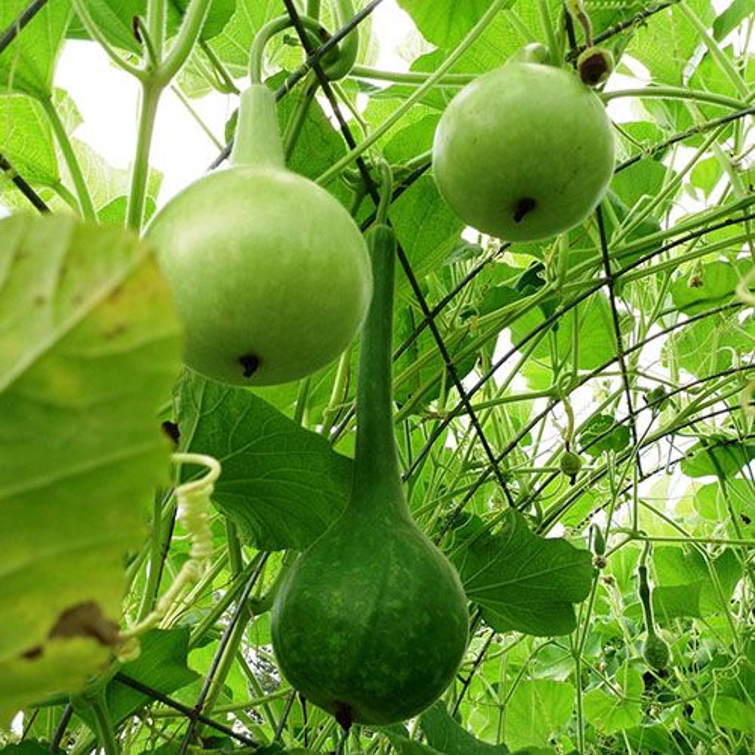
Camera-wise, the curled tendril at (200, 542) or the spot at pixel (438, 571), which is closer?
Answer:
The curled tendril at (200, 542)
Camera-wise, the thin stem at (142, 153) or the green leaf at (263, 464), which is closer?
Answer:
The thin stem
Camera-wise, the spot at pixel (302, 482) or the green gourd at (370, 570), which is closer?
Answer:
The green gourd at (370, 570)
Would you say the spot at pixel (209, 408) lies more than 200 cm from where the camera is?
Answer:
Nope
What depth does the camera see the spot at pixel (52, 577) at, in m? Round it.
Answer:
0.53 m
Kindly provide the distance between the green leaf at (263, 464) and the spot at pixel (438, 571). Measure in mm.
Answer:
204 mm
